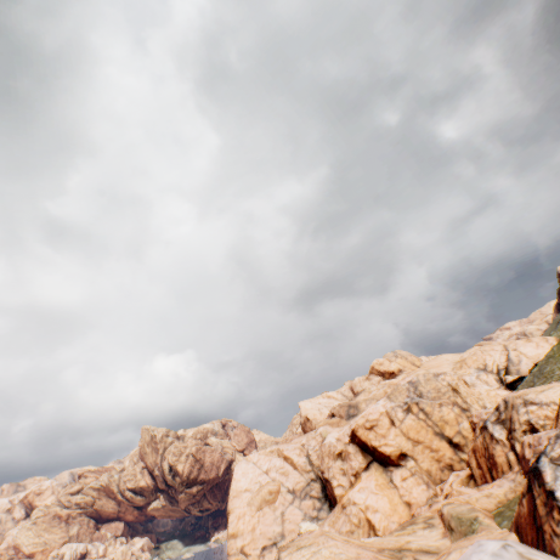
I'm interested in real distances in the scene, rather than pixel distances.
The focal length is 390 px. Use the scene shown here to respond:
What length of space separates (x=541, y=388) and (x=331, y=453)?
117 ft

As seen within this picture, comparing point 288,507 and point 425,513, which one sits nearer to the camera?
point 425,513

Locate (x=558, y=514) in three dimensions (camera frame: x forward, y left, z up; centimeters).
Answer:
(1520, -1050, -887)

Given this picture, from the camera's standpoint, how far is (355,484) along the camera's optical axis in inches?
2397

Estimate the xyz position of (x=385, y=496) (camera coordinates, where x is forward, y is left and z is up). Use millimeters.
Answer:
(56381, -14935, -30723)

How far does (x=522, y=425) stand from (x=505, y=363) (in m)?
39.9

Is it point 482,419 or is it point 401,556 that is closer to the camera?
point 401,556

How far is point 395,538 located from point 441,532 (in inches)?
143

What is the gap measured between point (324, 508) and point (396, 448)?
17584 millimetres

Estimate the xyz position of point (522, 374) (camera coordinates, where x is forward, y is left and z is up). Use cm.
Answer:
(7385, -4507, -1764)

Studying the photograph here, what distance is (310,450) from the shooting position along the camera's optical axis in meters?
72.5

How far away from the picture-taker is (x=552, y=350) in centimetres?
6831

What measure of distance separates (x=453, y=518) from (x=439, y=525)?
3.73 m

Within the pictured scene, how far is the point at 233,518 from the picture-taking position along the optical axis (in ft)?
220

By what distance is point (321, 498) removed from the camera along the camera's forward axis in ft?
222

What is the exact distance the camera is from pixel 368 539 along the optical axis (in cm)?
4167

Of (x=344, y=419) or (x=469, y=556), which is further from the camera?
(x=344, y=419)

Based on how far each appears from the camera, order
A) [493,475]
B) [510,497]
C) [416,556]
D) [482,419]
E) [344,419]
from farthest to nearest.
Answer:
1. [344,419]
2. [482,419]
3. [493,475]
4. [510,497]
5. [416,556]

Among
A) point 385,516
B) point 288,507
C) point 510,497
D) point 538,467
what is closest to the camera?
point 538,467

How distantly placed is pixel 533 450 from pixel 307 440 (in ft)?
193

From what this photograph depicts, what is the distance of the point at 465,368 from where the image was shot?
76.7 meters

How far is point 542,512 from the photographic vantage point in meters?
16.3

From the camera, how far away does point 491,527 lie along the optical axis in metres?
27.6
